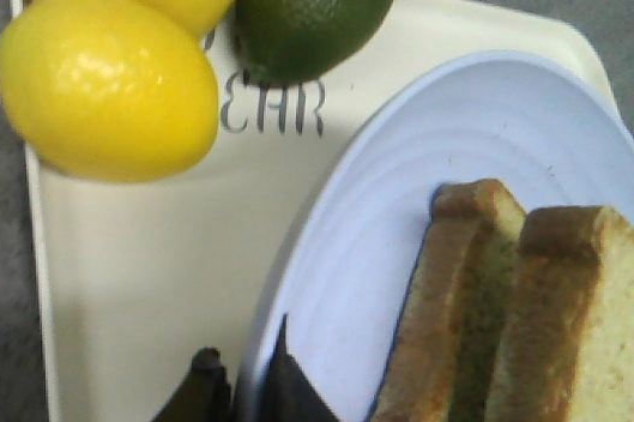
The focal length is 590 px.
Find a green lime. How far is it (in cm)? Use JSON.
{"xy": [291, 41], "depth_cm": 23.9}
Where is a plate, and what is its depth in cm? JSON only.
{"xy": [507, 116], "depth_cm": 17.8}
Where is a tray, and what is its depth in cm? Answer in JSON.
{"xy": [152, 270], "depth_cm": 22.4}
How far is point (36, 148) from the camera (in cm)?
18.7
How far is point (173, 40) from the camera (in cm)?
18.8
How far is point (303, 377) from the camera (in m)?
0.101
